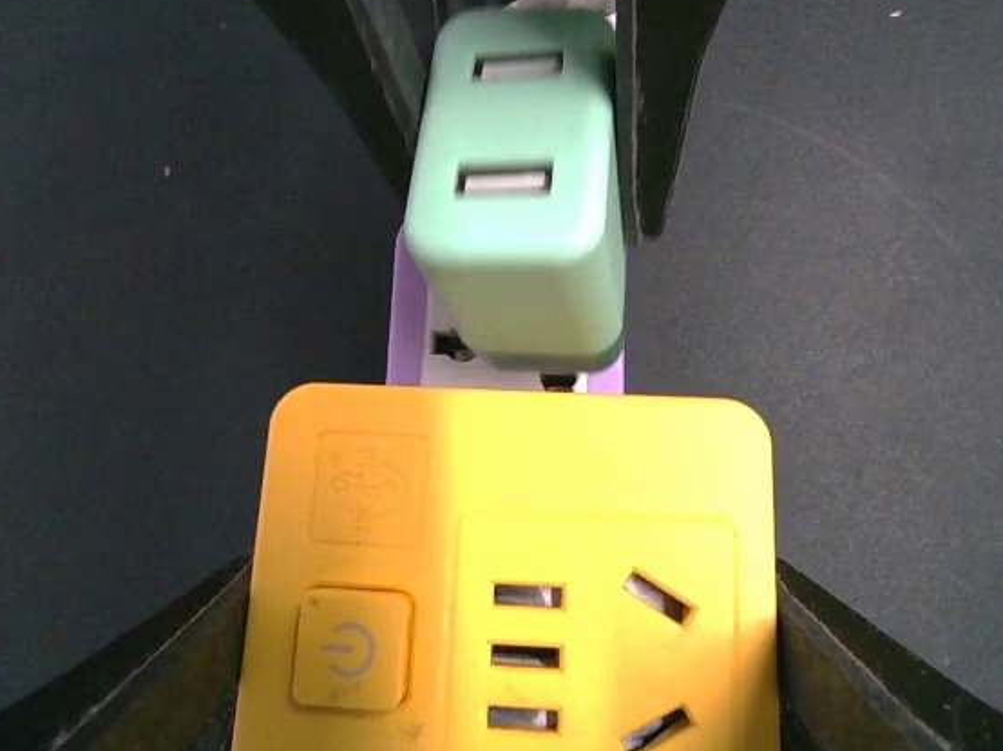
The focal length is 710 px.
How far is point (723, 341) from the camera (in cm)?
17.4
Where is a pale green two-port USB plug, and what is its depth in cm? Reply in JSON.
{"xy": [516, 214], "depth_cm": 8.7}
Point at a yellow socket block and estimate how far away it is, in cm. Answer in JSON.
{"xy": [502, 585], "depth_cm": 7.8}
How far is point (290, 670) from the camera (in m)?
0.077
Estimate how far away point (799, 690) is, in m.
0.081
